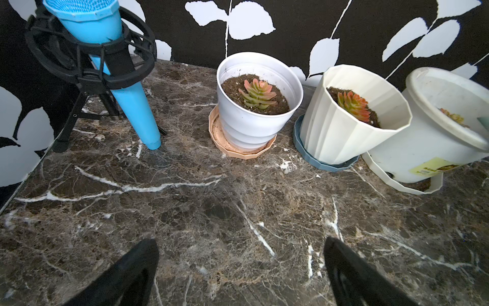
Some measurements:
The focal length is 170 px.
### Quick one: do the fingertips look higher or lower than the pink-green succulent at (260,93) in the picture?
lower

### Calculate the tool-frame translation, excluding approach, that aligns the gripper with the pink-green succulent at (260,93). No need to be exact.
right: 3 cm and up: 4 cm

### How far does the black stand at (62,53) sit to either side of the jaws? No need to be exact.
left: 15 cm

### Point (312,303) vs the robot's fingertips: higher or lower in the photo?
lower

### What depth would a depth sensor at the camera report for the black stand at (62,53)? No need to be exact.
~15 cm

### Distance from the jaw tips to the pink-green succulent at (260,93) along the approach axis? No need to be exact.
~21 cm

